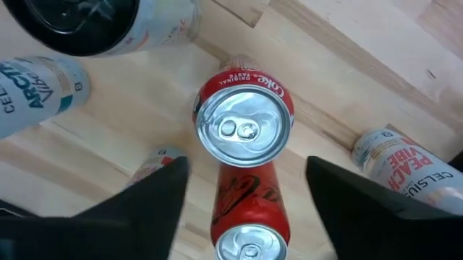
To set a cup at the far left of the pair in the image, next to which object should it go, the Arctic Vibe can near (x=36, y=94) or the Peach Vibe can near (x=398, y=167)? the Arctic Vibe can
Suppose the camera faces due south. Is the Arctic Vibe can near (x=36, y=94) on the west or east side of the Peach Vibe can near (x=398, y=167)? east
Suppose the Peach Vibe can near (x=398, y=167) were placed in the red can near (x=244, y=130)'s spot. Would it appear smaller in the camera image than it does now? no
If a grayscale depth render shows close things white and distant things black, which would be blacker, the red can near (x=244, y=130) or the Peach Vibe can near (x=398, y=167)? the Peach Vibe can
